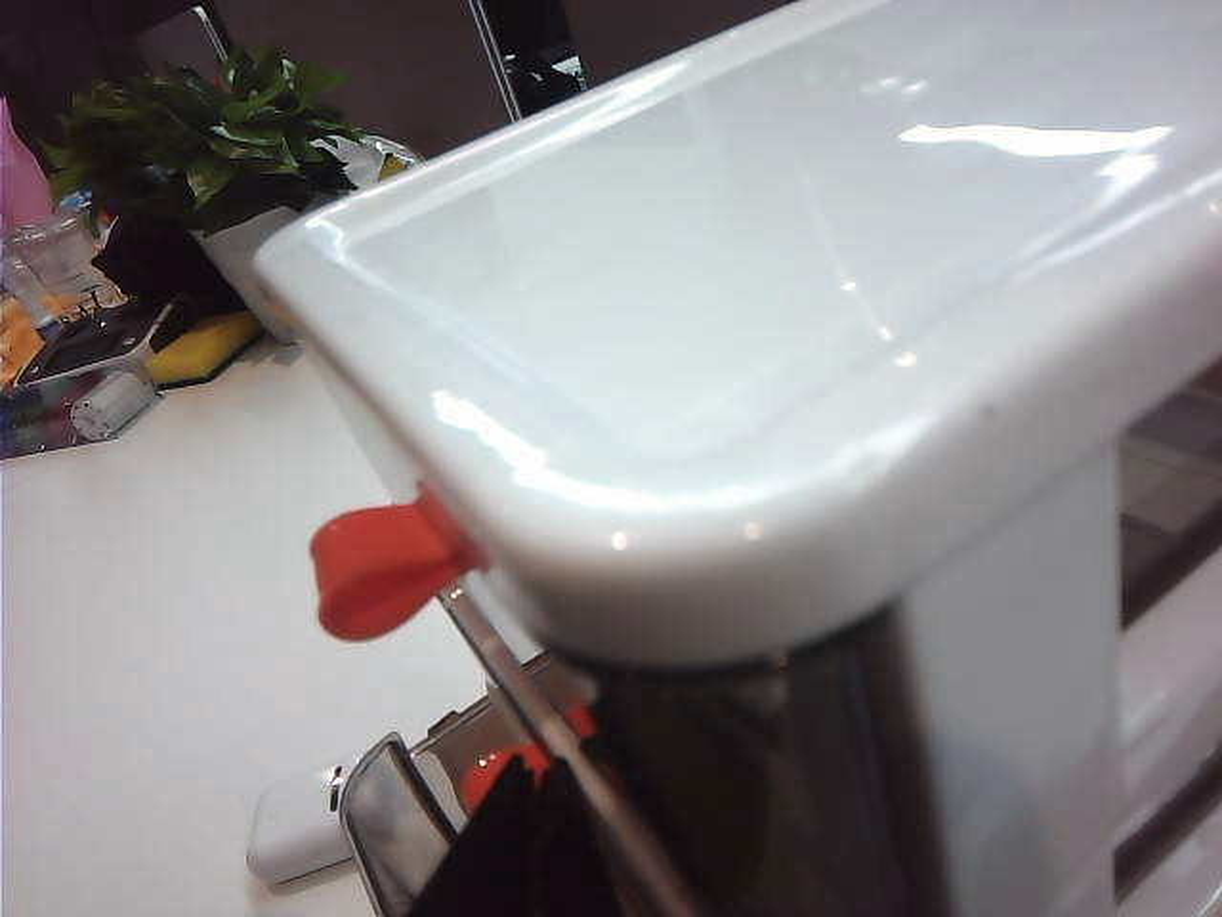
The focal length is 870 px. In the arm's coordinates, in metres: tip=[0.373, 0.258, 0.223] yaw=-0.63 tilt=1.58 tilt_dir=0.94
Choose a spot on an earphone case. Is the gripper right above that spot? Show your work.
Earphone case: pixel (291, 824)
Spot straight below the gripper: below the image
Error right in the image ~ -0.173 m
Error up in the image ~ 0.155 m
Image right, in the arm's axes = (cos(yaw), sin(yaw)) = (cos(-0.63), sin(-0.63)) = (0.808, -0.589)
Image up, in the arm's axes = (-sin(yaw), cos(yaw)) = (0.589, 0.808)
Move = error right * image right + error up * image up = -0.173 * (0.808, -0.589) + 0.155 * (0.589, 0.808) = (-0.048, 0.227) m
Target = tip + move = (0.373, 0.258) + (-0.048, 0.227) = (0.325, 0.485) m
Length of the move = sqrt((-0.048)**2 + 0.227**2) = 0.232 m
Lined up (within 0.02 m)? 0.232 >= 0.02, so no
